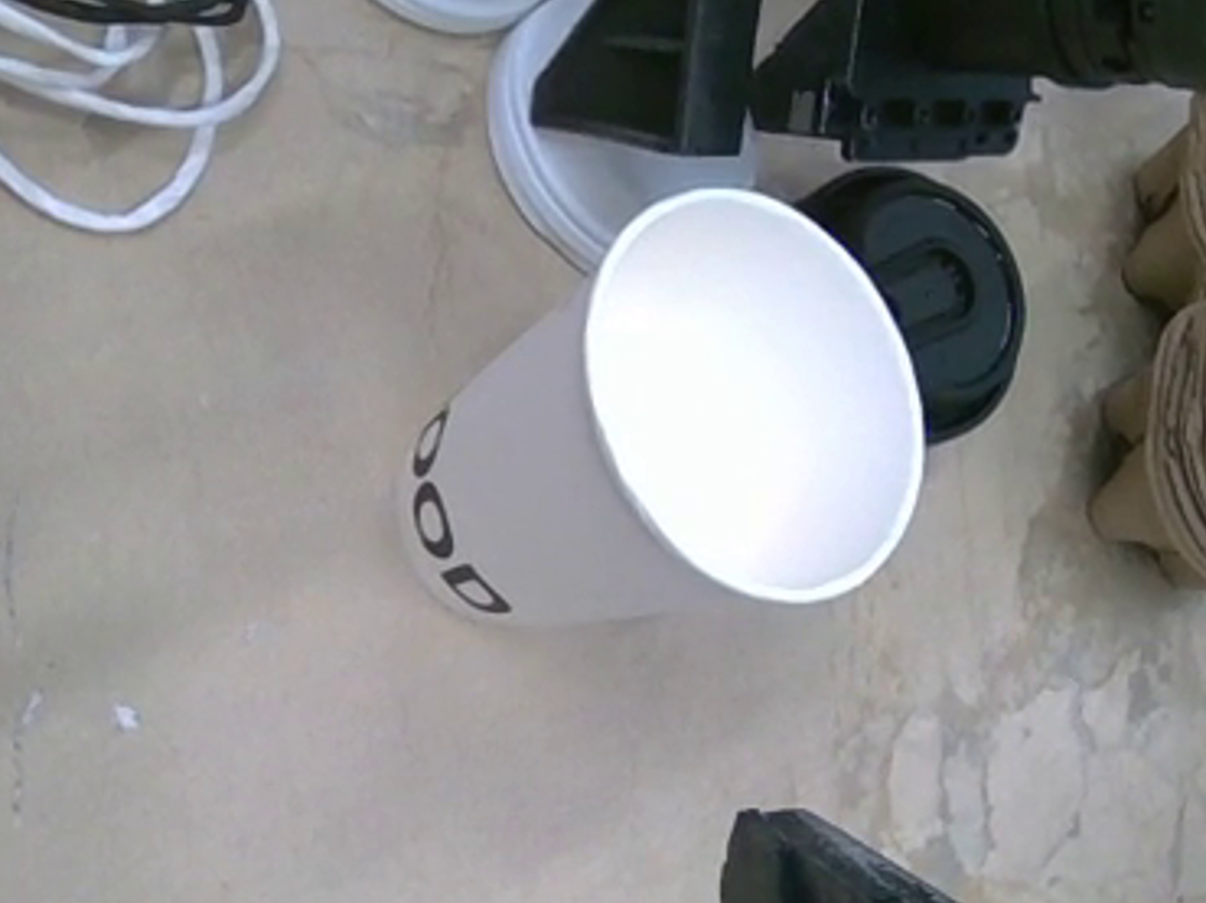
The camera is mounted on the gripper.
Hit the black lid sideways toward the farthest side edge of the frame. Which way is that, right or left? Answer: left
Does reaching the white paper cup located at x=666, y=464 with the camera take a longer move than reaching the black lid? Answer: no
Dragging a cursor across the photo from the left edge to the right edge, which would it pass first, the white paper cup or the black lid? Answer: the white paper cup
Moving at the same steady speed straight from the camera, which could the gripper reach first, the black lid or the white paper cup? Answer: the white paper cup
